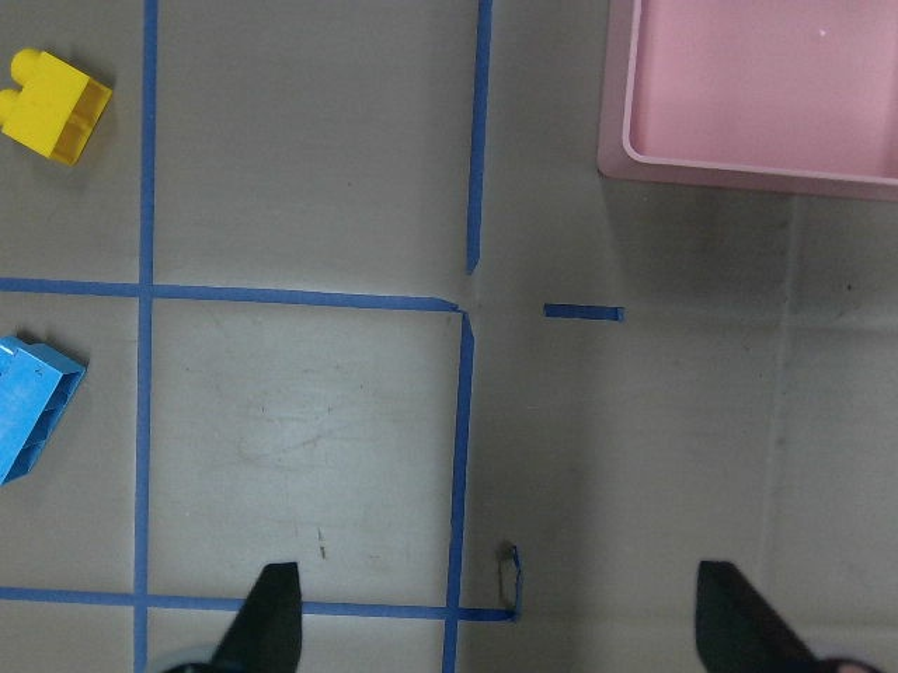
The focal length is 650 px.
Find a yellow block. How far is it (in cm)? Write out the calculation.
Location: (55, 105)
Edges: (25, 146), (69, 64)
Apparent size = sqrt((69 - 25)^2 + (146 - 64)^2) = 93 px
Actual size ≈ 6.3 cm
Depth = focal length * actual size / apparent size = 650 * 6.3 / 93 = 44.0 cm
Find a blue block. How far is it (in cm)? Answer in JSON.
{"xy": [32, 407], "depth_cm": 45.1}
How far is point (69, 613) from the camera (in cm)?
49.8
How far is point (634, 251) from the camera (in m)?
0.482
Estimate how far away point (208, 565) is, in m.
0.496
